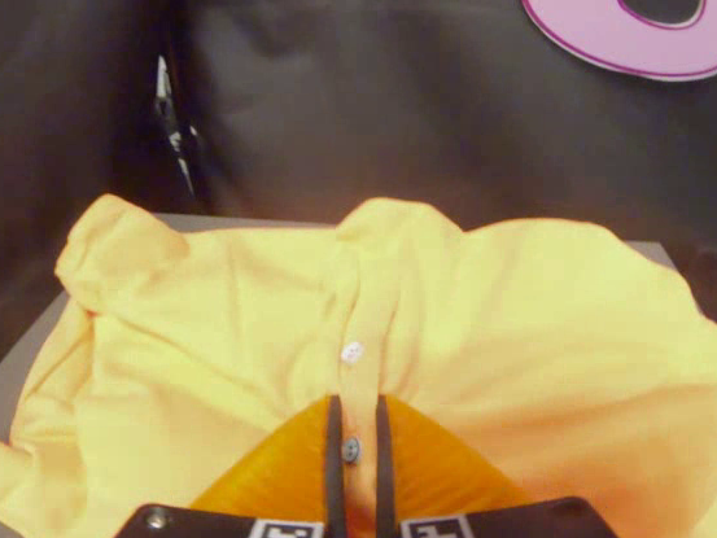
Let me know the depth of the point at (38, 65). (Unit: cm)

Roughly 23 centimetres.

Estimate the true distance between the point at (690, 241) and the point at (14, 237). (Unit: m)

That's roughly 0.75 metres.

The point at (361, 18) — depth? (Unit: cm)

Its depth is about 35 centimetres.

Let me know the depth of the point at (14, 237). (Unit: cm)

27 centimetres.

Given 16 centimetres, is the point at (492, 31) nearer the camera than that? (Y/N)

N

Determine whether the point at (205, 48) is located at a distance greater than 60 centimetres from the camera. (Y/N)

N

